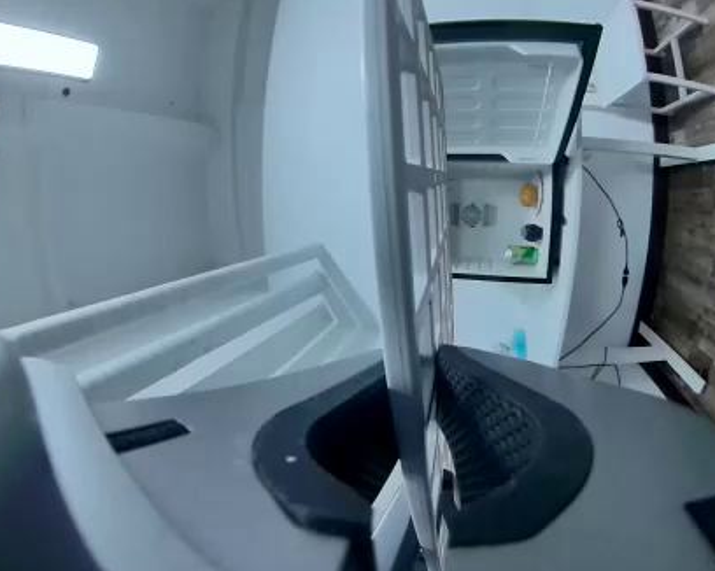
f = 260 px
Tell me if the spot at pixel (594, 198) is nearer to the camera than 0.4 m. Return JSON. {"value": false}
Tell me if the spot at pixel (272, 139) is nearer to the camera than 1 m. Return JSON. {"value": false}
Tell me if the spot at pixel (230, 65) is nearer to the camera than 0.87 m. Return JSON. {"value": false}
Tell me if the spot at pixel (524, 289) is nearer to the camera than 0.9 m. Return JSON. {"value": false}
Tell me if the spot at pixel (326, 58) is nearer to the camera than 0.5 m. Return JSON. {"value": false}
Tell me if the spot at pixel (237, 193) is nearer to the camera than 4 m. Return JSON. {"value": true}
